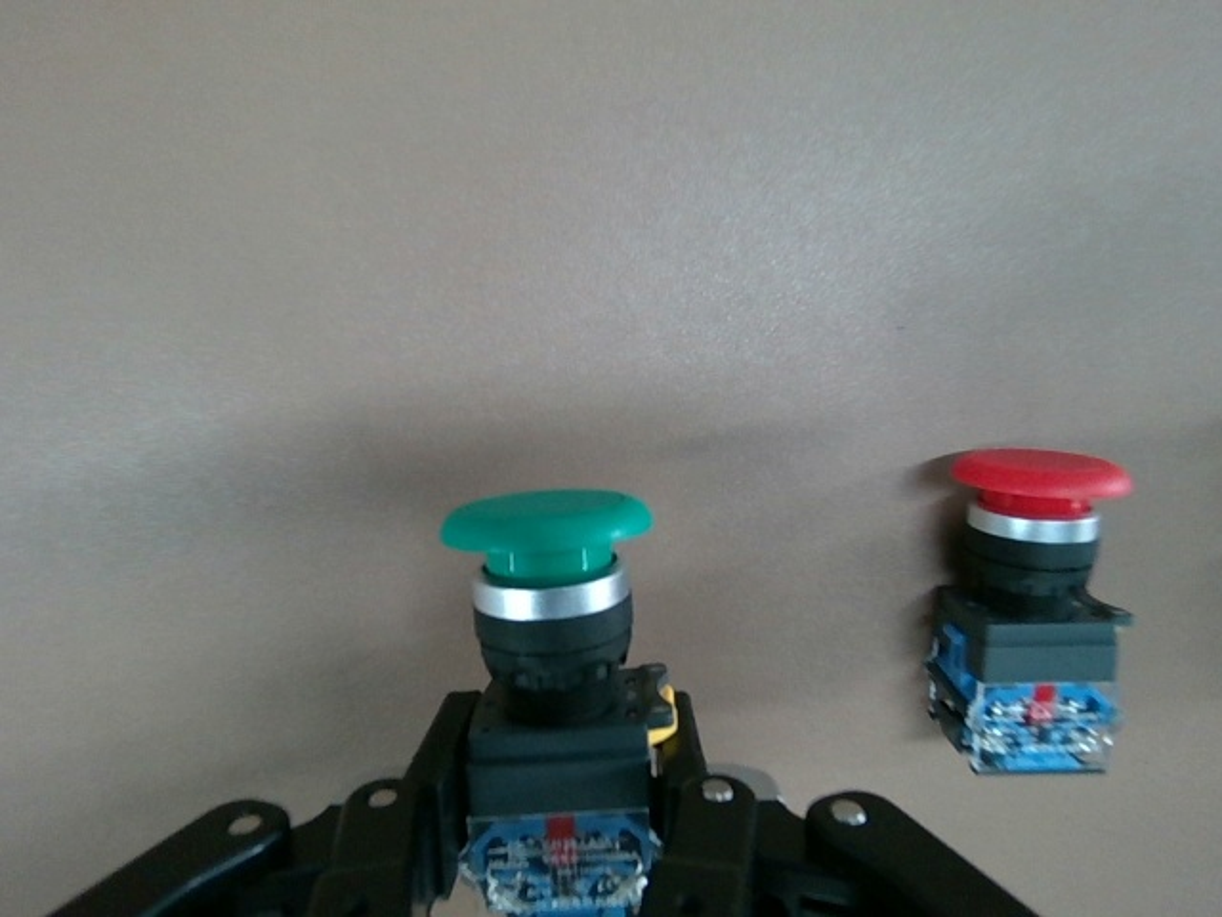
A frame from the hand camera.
Q1. Suppose a calibration error shifted a marker from the glossy green-capped button located at (541, 535) to the red-capped button located at (1020, 482). In which direction is the shift, right or left?
A1. right

Q2. If my eyes are on the glossy green-capped button located at (541, 535) and I'm where the camera is, should I glance left or right to spot the red-capped button located at (1020, 482)?
A2. right

